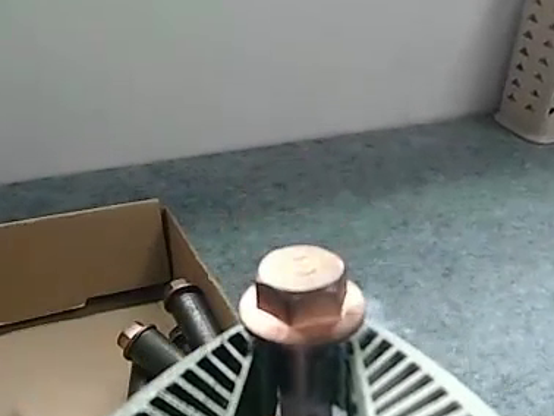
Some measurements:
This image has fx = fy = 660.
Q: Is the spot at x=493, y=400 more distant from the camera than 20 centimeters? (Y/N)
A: Y
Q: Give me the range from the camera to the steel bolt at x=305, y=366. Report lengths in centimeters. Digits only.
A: 11.3
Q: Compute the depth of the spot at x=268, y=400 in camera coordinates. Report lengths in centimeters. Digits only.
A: 11.9
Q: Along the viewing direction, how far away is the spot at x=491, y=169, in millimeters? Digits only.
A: 577
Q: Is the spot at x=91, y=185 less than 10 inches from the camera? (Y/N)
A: N
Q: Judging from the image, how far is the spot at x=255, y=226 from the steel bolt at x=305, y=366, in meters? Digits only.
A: 0.355
